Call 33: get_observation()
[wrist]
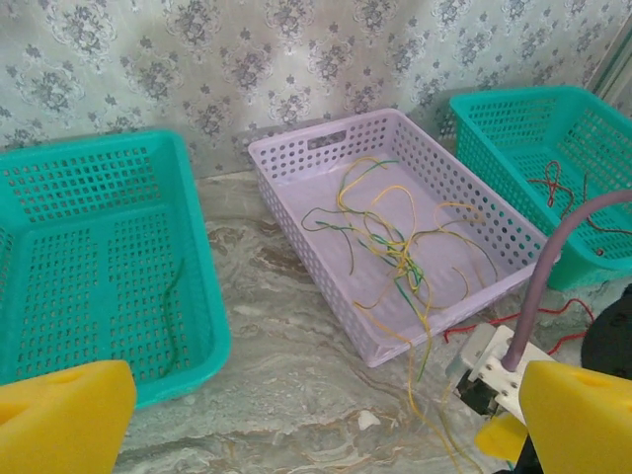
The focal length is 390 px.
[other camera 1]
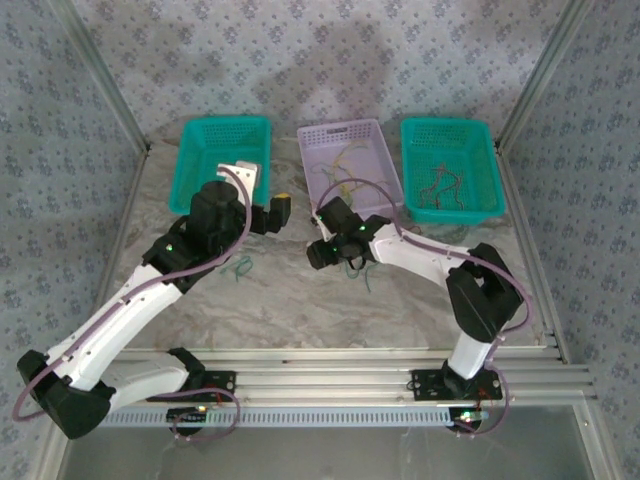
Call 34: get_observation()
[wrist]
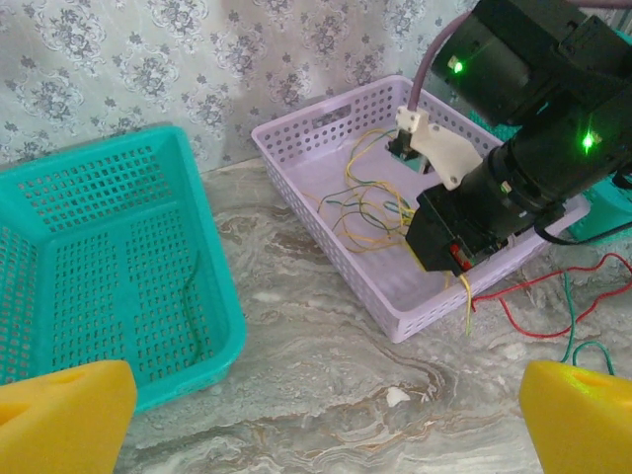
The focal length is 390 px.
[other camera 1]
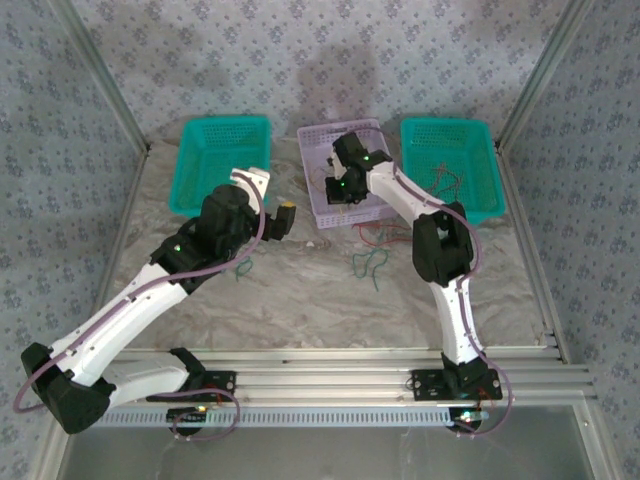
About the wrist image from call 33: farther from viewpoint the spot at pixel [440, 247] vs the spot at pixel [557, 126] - The spot at pixel [557, 126].
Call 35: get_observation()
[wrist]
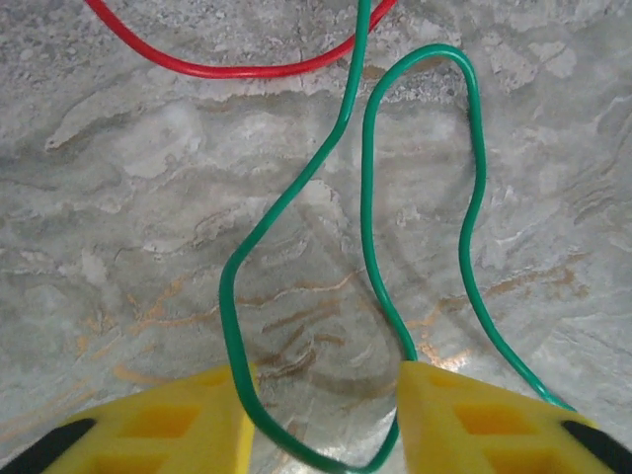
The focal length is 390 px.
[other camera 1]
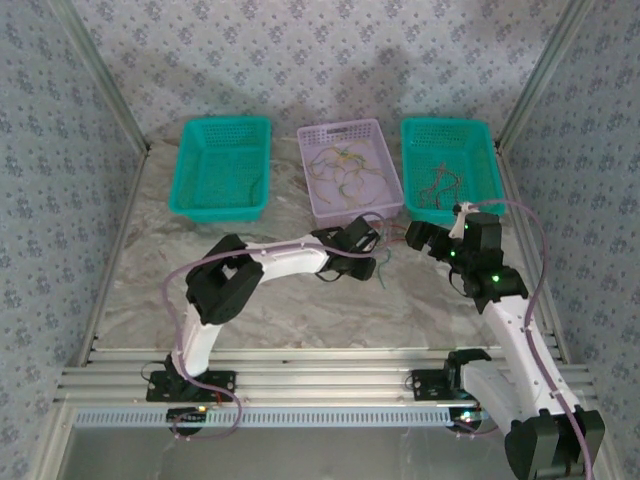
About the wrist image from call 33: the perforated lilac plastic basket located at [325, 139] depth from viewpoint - 23.1 inches.
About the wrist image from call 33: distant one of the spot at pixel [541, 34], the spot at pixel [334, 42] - The spot at pixel [541, 34].
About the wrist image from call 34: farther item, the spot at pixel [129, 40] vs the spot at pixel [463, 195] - The spot at pixel [129, 40].
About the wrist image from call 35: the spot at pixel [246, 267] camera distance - 4.2 inches.
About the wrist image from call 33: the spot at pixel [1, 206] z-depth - 18.6 inches.
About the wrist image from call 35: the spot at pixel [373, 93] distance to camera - 4.4 inches.
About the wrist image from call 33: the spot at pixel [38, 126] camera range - 18.6 inches.
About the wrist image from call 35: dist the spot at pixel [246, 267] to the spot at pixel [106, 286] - 1.4 inches.
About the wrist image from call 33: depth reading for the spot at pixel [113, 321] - 17.2 inches.
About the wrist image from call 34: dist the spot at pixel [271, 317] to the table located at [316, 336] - 2.2 inches.
